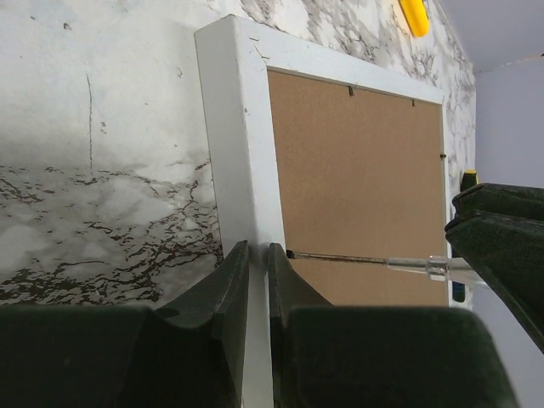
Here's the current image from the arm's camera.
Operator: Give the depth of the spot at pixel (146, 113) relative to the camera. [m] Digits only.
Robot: 0.132
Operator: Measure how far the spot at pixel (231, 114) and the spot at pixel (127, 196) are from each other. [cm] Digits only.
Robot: 5.5
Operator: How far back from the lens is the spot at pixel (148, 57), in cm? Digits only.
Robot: 13.2
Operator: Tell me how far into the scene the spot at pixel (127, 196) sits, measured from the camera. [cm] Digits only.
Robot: 12.6
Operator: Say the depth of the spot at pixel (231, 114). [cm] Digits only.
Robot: 14.4
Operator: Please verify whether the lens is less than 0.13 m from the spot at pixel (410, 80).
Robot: No.
